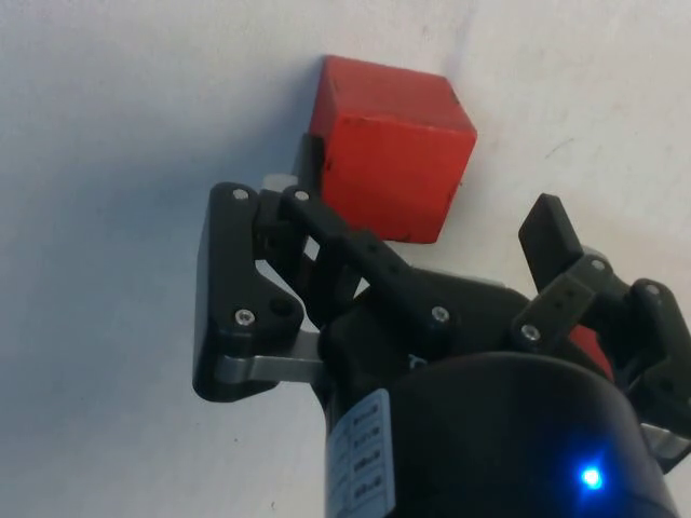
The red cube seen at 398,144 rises 6.0cm from the table.
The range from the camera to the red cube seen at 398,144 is 21.7cm.
